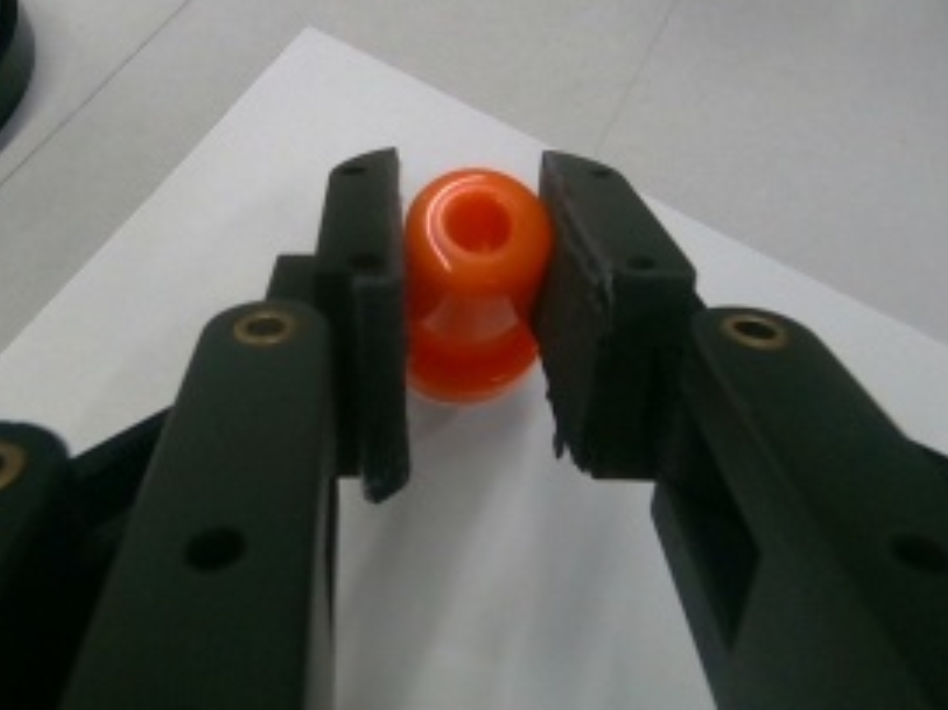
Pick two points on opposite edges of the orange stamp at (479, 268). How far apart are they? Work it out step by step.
Physical span ~ 3.1 cm
Edges: (479, 169), (479, 400)
Span in the image = 400 - 169 = 231 px
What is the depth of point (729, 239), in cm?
14.4
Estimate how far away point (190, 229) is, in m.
0.134
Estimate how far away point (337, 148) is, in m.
0.146
